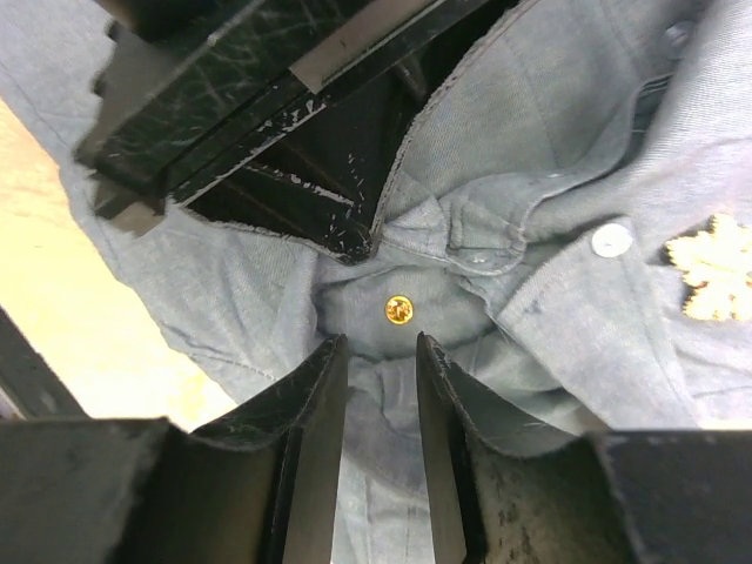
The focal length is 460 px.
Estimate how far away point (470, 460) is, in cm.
6.1
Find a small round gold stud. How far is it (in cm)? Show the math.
Location: (400, 310)
Endpoints: (398, 295), (398, 324)
Span in the image = 324 - 295 = 29 px
Actual span ≈ 1.2 cm
Depth = focal length × actual span / span in the image = 460 × 1.2 / 29 = 19.0 cm
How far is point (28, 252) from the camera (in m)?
0.187
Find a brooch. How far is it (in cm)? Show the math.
Location: (711, 282)
Endpoints: (708, 227), (708, 320)
Span in the image = 320 - 227 = 93 px
Actual span ≈ 3.5 cm
Depth = focal length × actual span / span in the image = 460 × 3.5 / 93 = 17.3 cm
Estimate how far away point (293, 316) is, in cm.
17.7
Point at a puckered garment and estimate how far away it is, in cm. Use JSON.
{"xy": [564, 118], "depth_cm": 17.3}
